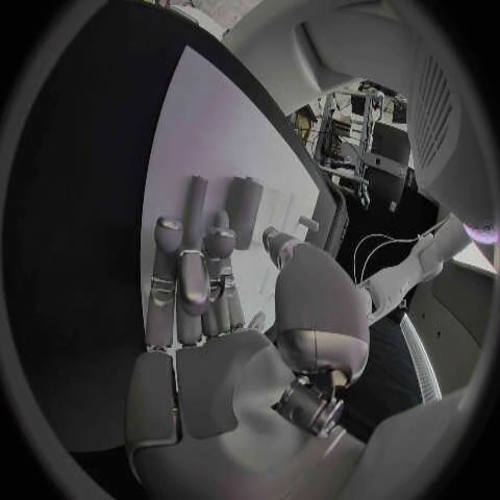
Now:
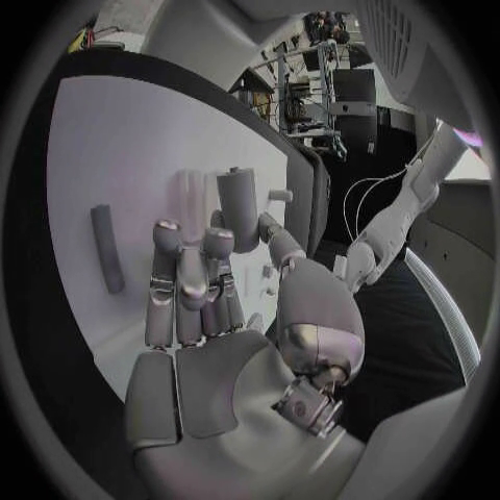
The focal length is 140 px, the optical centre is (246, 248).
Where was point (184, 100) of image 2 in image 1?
[266, 123]
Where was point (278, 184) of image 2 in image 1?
[307, 212]
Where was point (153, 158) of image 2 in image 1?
[238, 158]
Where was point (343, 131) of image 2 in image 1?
[371, 182]
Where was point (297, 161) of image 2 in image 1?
[324, 195]
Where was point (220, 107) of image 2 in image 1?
[285, 137]
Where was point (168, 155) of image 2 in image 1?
[247, 160]
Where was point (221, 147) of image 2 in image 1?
[279, 169]
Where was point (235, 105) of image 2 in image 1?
[295, 139]
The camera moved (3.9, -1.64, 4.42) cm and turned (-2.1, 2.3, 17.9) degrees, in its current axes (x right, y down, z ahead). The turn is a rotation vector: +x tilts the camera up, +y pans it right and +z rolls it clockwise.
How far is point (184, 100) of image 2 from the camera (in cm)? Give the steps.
Same point in image 1: (266, 123)
Lens distortion: too large to triangulate
Estimated depth ≈ 10.1 cm
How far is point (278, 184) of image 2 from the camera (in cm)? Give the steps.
Same point in image 1: (307, 212)
Lens distortion: too large to triangulate
Estimated depth ≈ 28.8 cm
